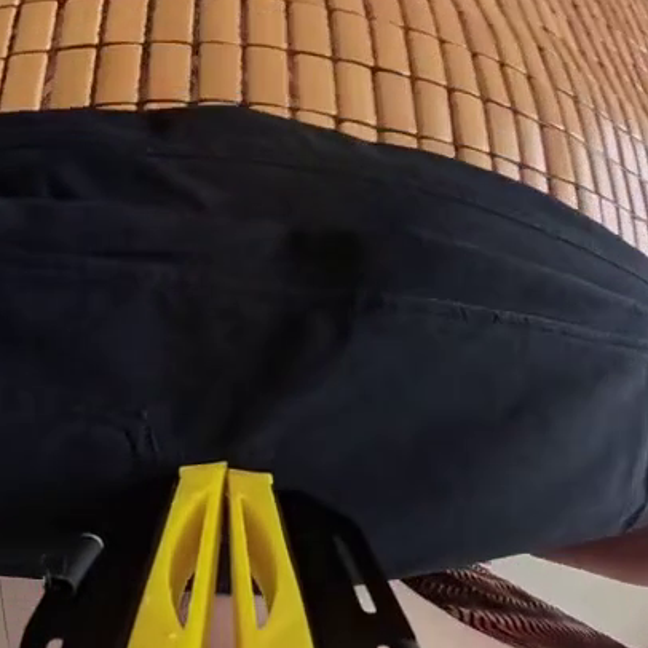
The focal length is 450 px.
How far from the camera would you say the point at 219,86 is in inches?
9.31

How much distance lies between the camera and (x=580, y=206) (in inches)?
12.64

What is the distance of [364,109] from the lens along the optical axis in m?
0.26

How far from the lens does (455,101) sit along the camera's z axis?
0.29 m

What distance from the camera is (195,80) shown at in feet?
0.76

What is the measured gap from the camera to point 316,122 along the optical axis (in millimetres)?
251

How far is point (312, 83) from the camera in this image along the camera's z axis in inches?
10.07
